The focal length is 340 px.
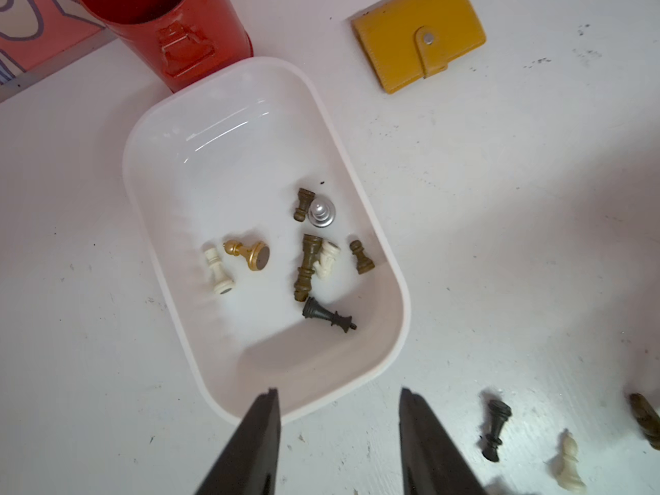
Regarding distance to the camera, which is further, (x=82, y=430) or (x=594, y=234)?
(x=82, y=430)

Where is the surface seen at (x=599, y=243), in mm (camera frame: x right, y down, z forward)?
(236, -5, 297)

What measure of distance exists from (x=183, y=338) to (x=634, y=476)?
0.370 metres

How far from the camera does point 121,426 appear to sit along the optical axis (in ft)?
1.052

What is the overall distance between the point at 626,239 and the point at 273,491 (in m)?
0.343

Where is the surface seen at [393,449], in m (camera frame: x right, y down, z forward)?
(0.054, 0.157, 0.302)

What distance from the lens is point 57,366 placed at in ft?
1.077

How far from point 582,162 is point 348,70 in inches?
9.04

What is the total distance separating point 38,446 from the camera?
12.81 inches

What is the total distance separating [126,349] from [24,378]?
99mm

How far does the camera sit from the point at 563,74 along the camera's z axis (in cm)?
30.6

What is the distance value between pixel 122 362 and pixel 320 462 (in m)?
0.195

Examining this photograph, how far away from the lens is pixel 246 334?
0.314 m

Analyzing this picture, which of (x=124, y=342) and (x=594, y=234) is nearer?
(x=594, y=234)

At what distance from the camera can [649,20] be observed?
30.3cm

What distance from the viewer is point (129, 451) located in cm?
31.9

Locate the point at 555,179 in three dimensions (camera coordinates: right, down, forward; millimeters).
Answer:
(204, -58, 302)

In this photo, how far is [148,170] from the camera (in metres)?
0.282

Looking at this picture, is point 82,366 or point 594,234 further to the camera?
point 82,366

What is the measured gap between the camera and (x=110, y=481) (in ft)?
1.045

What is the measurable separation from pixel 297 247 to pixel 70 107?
271mm
